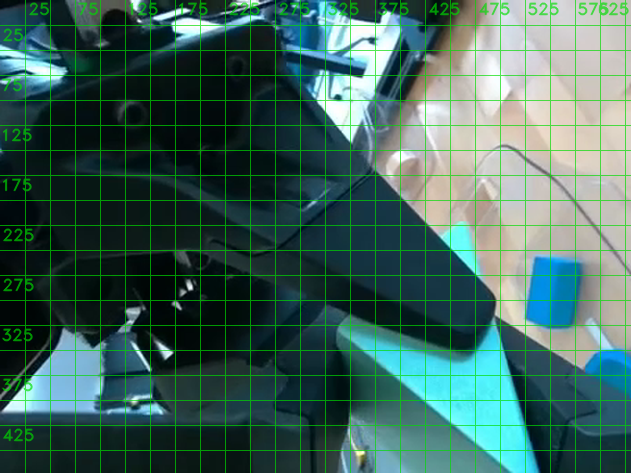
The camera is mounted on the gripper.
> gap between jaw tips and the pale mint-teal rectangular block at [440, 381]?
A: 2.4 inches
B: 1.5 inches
B
